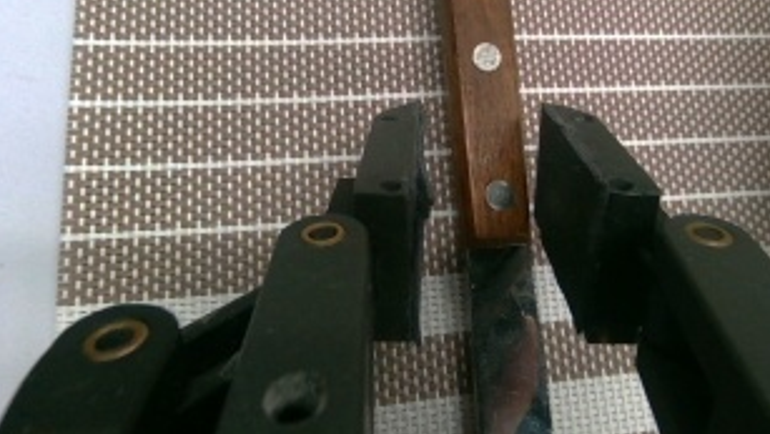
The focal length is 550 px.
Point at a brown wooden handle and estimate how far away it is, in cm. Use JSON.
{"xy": [475, 121], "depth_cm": 9.8}
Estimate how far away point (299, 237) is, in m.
0.068
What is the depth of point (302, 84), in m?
0.115
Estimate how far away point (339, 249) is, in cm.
6.6
